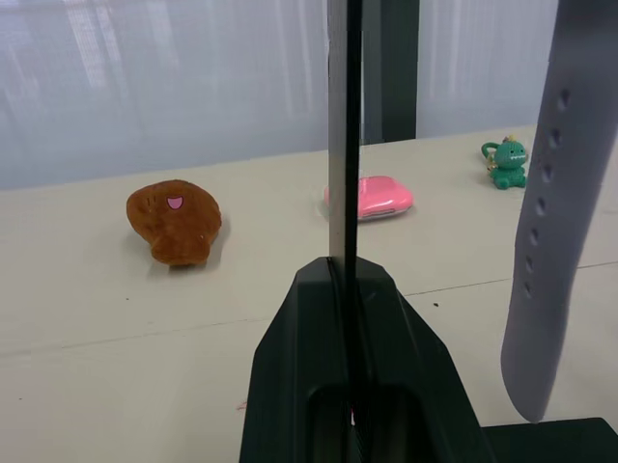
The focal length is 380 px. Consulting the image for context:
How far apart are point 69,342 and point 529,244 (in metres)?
0.27

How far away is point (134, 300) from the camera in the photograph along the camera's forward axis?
285 millimetres

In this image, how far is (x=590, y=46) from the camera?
2.68 inches

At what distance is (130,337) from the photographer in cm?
24.7

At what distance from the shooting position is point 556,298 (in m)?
0.09

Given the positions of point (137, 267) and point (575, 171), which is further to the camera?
point (137, 267)

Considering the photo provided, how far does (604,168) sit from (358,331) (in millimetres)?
61

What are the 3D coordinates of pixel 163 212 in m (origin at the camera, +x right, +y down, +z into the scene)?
(-0.124, -0.015, 0.335)

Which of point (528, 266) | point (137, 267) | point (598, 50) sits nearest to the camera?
point (598, 50)

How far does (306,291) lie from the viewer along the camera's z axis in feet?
0.24

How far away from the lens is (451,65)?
752 mm

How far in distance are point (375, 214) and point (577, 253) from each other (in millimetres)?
277

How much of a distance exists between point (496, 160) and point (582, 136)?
14.58 inches

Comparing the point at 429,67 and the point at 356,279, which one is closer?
the point at 356,279

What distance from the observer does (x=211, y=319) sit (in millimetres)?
256

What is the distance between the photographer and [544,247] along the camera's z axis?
3.36 inches

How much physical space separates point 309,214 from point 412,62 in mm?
472

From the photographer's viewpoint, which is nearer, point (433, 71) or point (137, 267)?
point (137, 267)

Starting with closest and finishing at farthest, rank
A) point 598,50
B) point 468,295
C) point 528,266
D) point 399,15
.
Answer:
1. point 598,50
2. point 528,266
3. point 468,295
4. point 399,15

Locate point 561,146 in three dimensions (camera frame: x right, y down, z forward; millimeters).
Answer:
(54, -18, 78)

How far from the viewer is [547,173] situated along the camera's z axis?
8.2cm

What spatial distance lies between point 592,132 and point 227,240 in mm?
319

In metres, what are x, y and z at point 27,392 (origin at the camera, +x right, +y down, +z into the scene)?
(-0.155, 0.091, 0.211)
